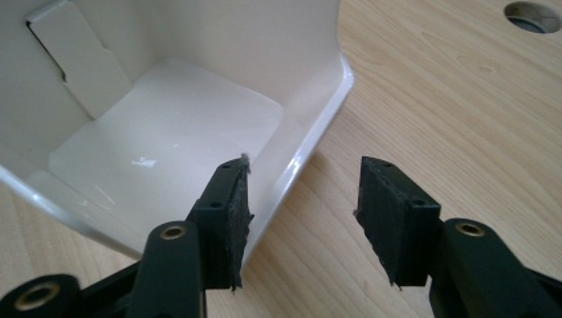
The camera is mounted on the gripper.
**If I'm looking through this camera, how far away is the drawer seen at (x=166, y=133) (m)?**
about 0.202 meters

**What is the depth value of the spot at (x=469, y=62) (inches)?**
about 9.5 inches

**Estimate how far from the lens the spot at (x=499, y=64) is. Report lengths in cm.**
about 24.1 centimeters

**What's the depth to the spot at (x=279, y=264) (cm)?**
about 16.1 centimeters

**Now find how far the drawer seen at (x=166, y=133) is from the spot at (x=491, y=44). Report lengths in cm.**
about 28.5 centimeters

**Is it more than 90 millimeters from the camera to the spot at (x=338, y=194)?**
yes

